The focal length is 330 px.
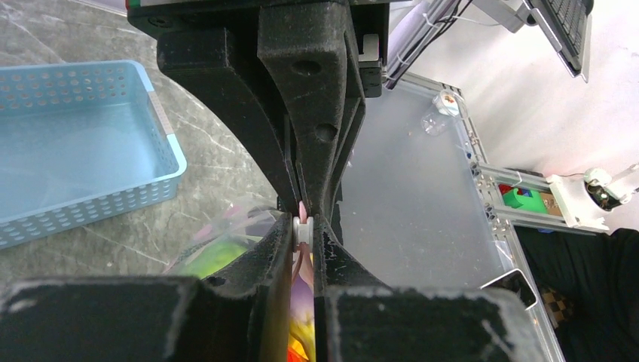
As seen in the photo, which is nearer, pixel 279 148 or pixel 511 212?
pixel 279 148

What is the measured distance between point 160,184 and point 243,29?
386 mm

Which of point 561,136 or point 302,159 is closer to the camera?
point 302,159

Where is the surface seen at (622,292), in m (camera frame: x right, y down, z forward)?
(0.763, 0.274, 0.808)

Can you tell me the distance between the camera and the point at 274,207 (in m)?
0.548

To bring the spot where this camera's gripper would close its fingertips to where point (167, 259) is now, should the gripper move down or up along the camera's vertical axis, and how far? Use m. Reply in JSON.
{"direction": "down", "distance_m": 0.087}

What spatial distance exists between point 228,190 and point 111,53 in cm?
32.9

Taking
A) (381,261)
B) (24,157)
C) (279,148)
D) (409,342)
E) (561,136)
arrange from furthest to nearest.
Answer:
1. (561,136)
2. (381,261)
3. (24,157)
4. (279,148)
5. (409,342)

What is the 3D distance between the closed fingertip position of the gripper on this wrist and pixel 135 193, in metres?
0.348

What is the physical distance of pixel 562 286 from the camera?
0.867 metres

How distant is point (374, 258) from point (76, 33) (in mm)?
657

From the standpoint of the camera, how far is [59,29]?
555 mm

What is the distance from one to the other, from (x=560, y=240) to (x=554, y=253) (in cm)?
4.2

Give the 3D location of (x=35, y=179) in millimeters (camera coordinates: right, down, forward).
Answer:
(-377, -5, 427)

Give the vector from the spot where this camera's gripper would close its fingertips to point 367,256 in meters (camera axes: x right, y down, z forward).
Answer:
(0.092, 0.111, 0.424)

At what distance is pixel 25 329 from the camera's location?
3.1 cm

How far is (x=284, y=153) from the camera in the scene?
129 mm

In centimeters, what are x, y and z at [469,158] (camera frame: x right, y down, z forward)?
(39.7, -6.4, 85.1)

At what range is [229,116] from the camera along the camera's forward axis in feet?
0.364

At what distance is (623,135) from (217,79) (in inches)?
89.08

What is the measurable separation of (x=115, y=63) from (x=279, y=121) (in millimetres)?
472

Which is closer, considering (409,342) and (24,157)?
(409,342)

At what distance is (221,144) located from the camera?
1.870ft

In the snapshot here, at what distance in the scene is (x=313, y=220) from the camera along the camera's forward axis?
5.47 inches

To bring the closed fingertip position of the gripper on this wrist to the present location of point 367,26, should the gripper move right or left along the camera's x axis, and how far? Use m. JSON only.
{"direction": "right", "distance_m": 0.025}

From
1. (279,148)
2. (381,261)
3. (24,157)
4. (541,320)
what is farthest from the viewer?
(541,320)

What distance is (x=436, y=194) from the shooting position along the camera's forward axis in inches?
28.64
